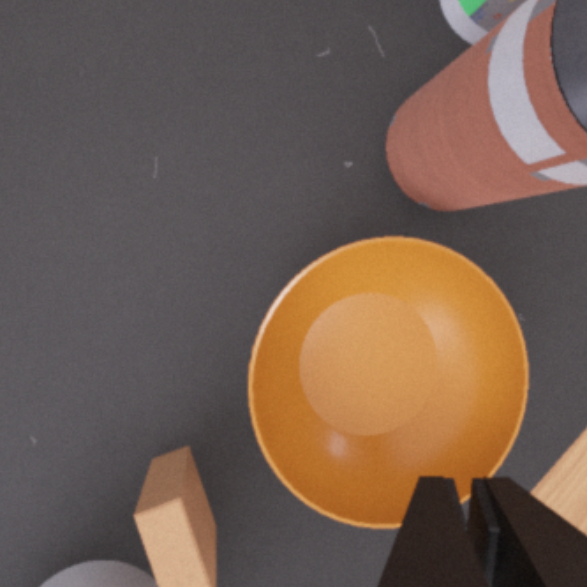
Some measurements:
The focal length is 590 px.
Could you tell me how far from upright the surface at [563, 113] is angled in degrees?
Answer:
1 degree
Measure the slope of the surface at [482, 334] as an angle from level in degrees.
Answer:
57 degrees
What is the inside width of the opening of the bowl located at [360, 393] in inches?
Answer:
4 in
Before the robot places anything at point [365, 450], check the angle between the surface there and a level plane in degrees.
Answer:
37 degrees
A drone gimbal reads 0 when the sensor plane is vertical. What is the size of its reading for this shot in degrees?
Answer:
82 degrees
